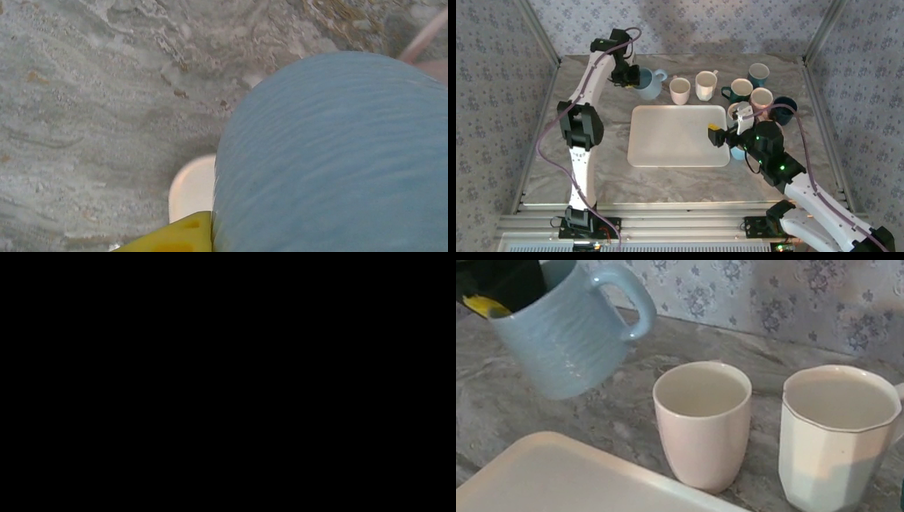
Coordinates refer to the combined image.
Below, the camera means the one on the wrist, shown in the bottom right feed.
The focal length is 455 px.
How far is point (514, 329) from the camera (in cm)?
34.7
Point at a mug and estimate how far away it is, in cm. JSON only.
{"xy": [571, 330], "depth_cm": 35.4}
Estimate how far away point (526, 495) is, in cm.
43.8
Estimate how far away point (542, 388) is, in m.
0.390
